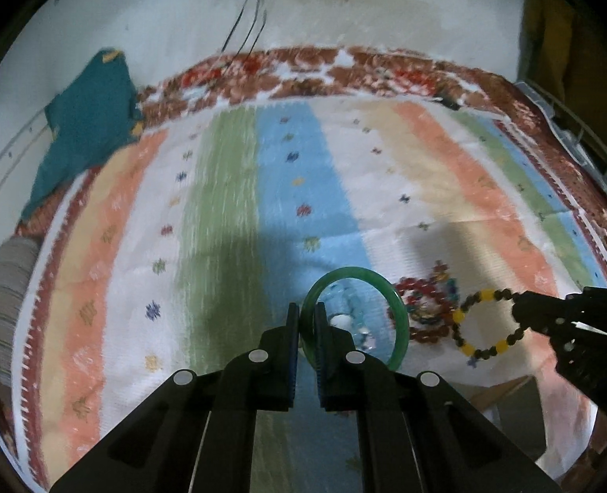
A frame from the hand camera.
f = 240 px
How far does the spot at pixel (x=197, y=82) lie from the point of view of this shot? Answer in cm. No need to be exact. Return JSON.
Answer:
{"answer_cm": 57}
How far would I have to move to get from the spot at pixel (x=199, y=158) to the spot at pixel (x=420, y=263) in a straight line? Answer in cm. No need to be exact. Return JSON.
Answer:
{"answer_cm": 38}
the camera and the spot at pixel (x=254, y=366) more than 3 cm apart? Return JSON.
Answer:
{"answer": true}
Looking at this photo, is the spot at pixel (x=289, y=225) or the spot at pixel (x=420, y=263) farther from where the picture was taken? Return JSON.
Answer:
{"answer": "spot at pixel (x=289, y=225)"}
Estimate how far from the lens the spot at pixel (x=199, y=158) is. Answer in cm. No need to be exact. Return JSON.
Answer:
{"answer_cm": 38}
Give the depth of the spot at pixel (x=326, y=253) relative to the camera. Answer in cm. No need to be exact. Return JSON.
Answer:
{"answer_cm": 26}
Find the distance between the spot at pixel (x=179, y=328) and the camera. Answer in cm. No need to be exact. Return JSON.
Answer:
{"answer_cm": 22}
